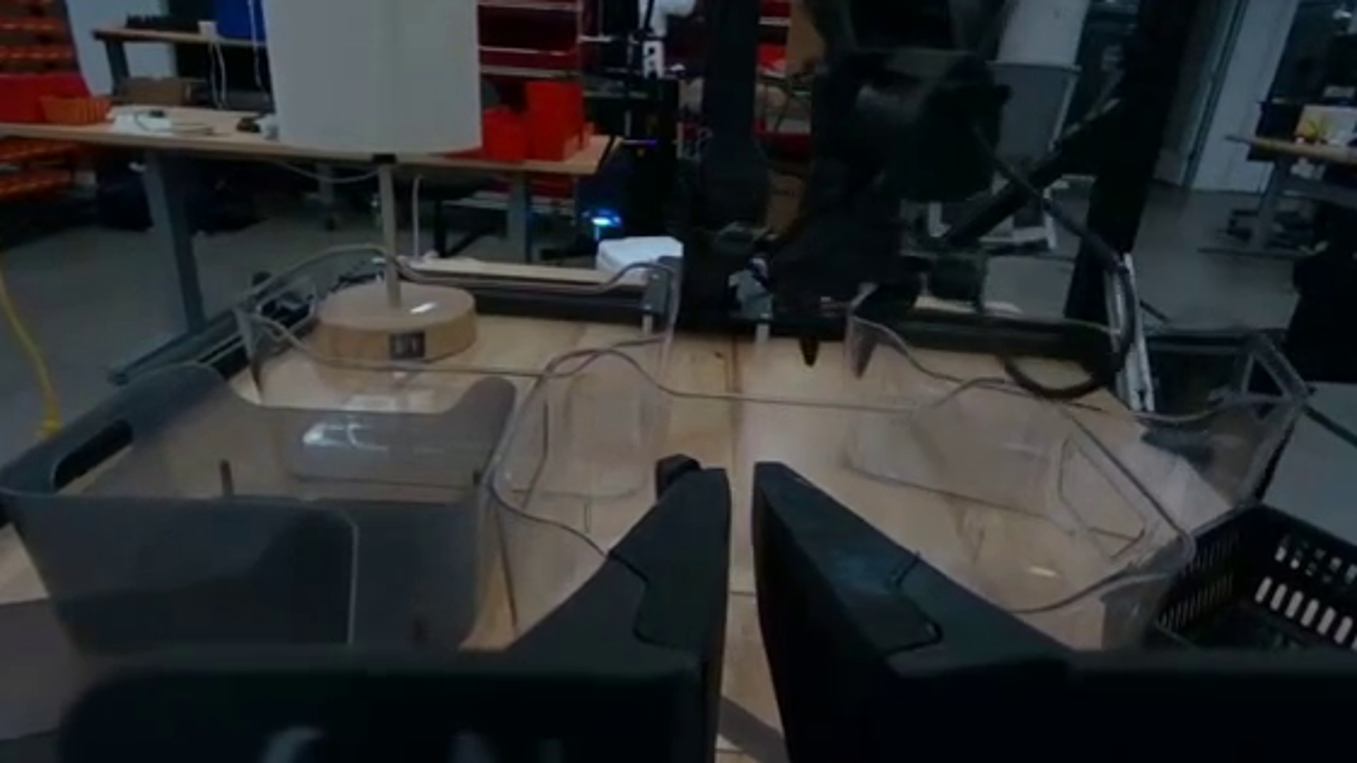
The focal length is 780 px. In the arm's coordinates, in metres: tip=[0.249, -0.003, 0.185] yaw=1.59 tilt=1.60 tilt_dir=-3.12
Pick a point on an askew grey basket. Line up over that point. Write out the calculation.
Askew grey basket: pixel (242, 522)
Spot straight below the gripper: below the image
Offset right in the image ≈ -0.181 m
Offset up in the image ≈ 0.181 m
Image right, in the arm's axes = (cos(yaw), sin(yaw)) = (cos(1.59), sin(1.59)) = (-0.019, 1.000)
Image up, in the arm's axes = (-sin(yaw), cos(yaw)) = (-1.000, -0.019)
Move = offset right × image right + offset up × image up = -0.181 × (-0.019, 1.000) + 0.181 × (-1.000, -0.019) = (-0.178, -0.184) m
New position = tip + move = (0.249, -0.003) + (-0.178, -0.184) = (0.071, -0.187) m
Length of the move = √((-0.178)² + (-0.184)²) = 0.256 m
Lined up before moving (within 0.02 m)? 0.256 ≥ 0.02, so no
